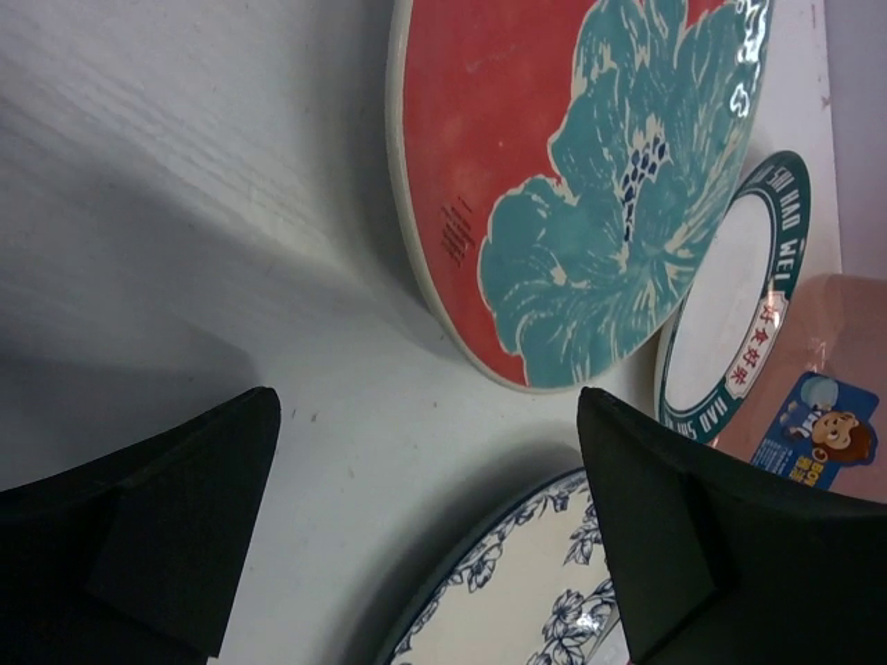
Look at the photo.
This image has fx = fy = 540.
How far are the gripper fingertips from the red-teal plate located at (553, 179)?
Around 3.7 inches, I'd say.
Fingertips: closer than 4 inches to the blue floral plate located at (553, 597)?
nope
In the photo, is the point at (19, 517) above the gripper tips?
Nope.
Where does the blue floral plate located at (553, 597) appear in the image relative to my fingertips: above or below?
The blue floral plate located at (553, 597) appears below the fingertips in the image.
